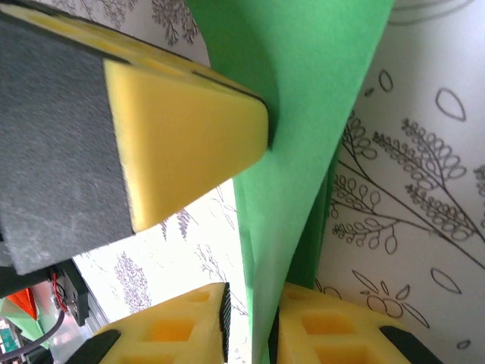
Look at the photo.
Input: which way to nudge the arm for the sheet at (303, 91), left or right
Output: Right.
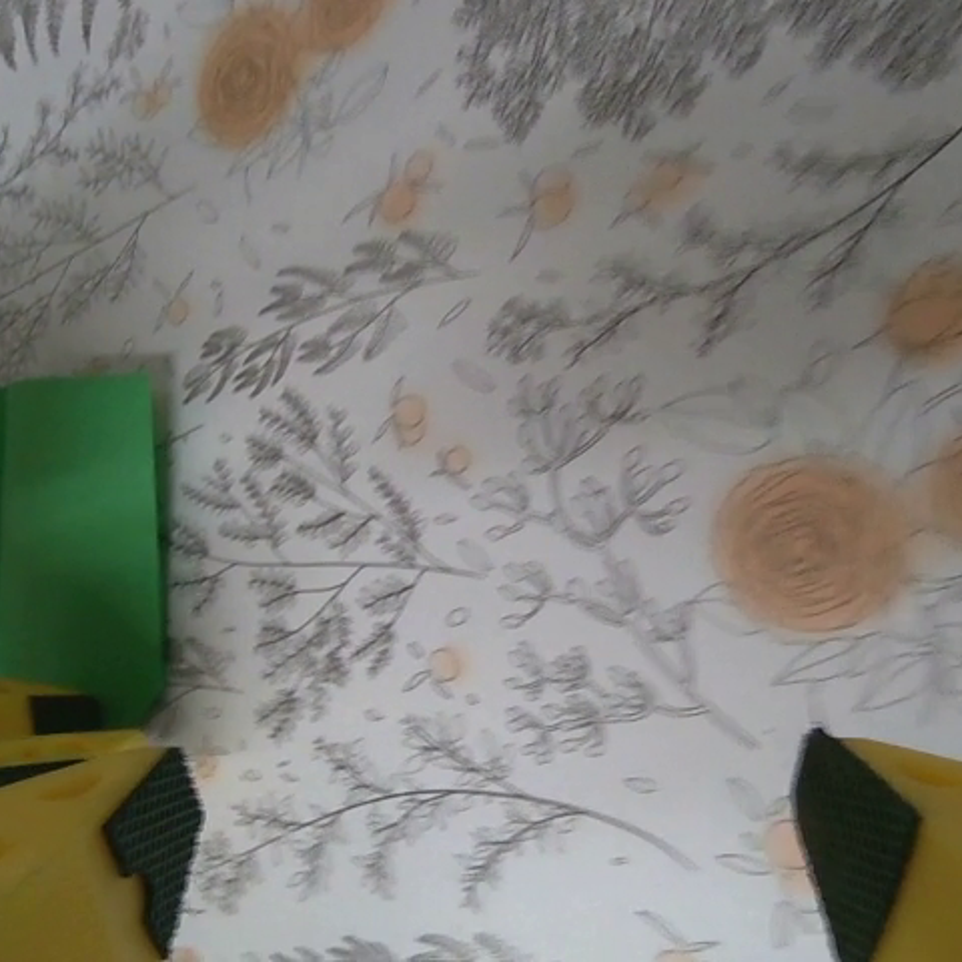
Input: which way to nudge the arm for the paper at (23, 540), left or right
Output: Left.
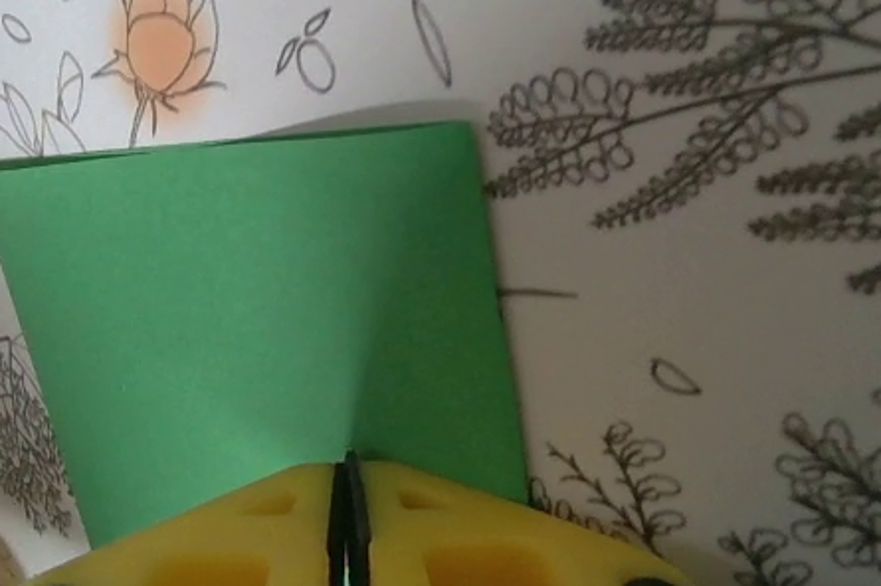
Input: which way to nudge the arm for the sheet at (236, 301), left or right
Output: Left.
